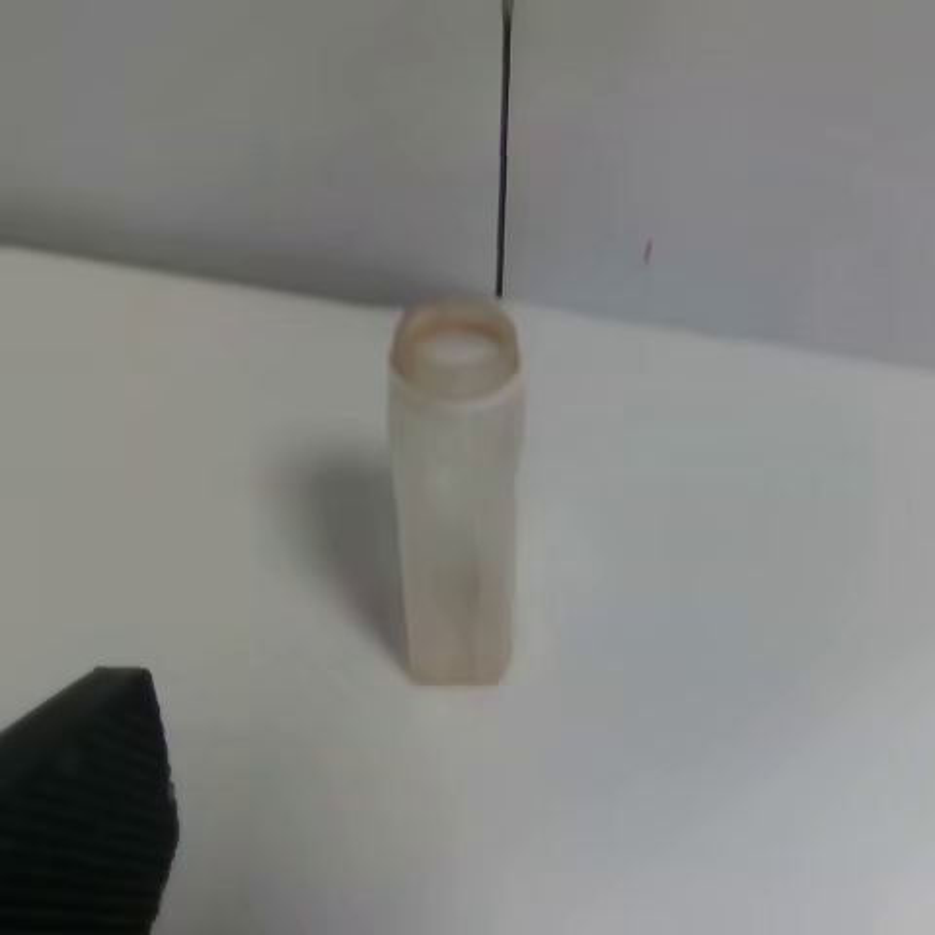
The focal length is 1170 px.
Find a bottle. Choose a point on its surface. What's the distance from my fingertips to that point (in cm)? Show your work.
Where the fingertips would meet: pixel (665, 775), depth: about 12.0 cm
Bottle: pixel (458, 489), depth: about 36.2 cm
Ahead = object depth - fingertip depth = 36.2 - 12.0 = 24.2 cm
Right of the fingertips: about -5.4 cm
Down from the fingertips: about -2.6 cm
Distance = sqrt(ahead^2 + right^2 + down^2) = sqrt(24.2^2 + (-5.4)^2 + (-2.6)^2) = 24.9 cm
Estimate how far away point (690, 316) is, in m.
0.607
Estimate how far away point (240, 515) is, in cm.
48.3
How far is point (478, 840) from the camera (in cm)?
39.2
